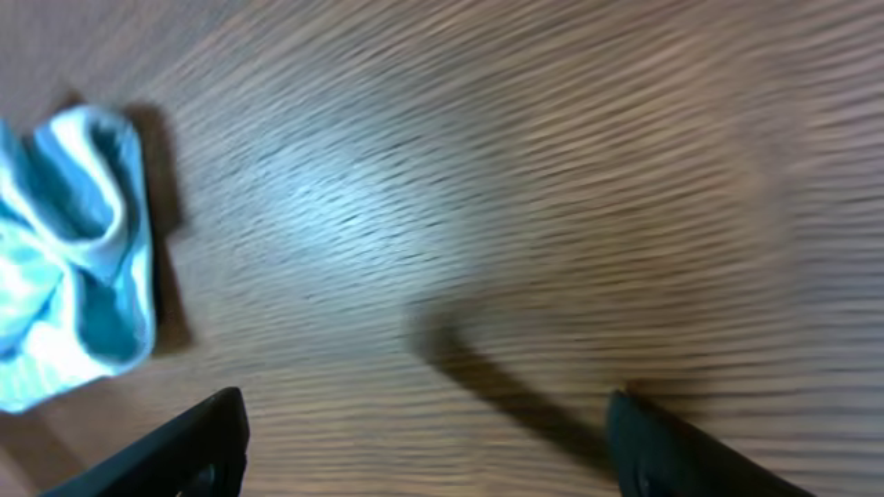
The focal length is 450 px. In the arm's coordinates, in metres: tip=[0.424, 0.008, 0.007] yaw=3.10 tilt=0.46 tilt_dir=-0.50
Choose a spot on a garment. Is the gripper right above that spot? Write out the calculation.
Garment: pixel (78, 319)
Spot straight below the gripper: (468, 371)
Error right in the image ≈ -0.137 m
Error up in the image ≈ -0.005 m (as if seen from straight overhead; perspective puts the point's pixel above the landing spot)
Image right, in the arm's axes = (cos(yaw), sin(yaw)) = (cos(3.10), sin(3.10)) = (-0.999, 0.042)
Image up, in the arm's axes = (-sin(yaw), cos(yaw)) = (-0.042, -0.999)
Move = error right · image right + error up · image up = -0.137 · (-0.999, 0.042) + (-0.005) · (-0.042, -0.999) = (0.137, -0.001) m
Goal = tip + move = (0.424, 0.008) + (0.137, -0.001) = (0.561, 0.007) m
Distance to move = √(0.137² + (-0.001)²) = 0.137 m
Lined up (within 0.02 m)? 0.137 ≥ 0.02, so no
